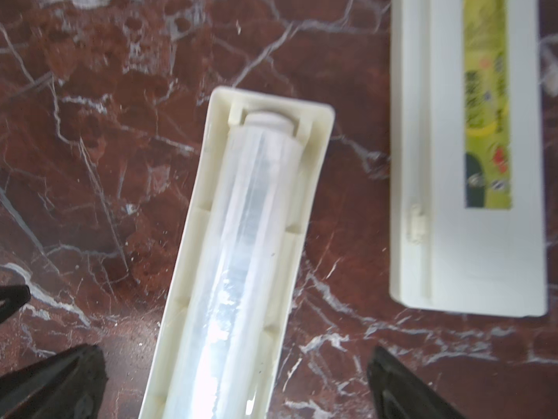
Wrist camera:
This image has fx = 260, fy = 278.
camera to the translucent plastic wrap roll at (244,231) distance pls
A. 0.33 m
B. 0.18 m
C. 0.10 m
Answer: B.
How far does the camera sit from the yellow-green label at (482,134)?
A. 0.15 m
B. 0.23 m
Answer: B.
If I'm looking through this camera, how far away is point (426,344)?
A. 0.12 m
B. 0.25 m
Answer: B.
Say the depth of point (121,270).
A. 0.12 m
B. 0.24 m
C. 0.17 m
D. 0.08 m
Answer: B.
